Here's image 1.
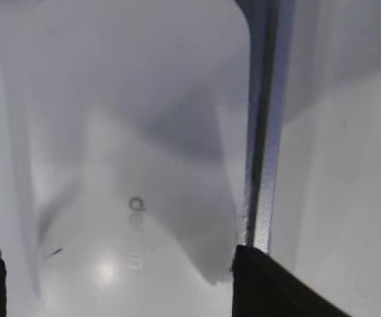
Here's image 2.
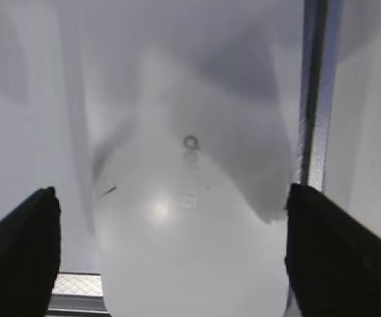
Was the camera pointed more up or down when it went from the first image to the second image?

Down.

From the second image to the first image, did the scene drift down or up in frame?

Down.

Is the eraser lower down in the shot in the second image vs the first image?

No.

